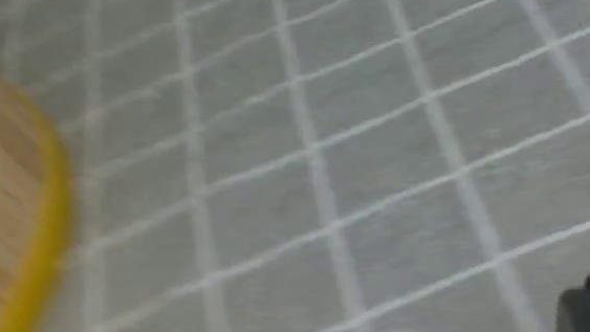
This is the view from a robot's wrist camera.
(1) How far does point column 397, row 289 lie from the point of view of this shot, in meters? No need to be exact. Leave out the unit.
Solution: 0.30
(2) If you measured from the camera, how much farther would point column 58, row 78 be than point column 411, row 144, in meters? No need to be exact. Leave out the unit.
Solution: 0.13
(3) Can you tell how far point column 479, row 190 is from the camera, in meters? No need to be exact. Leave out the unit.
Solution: 0.31
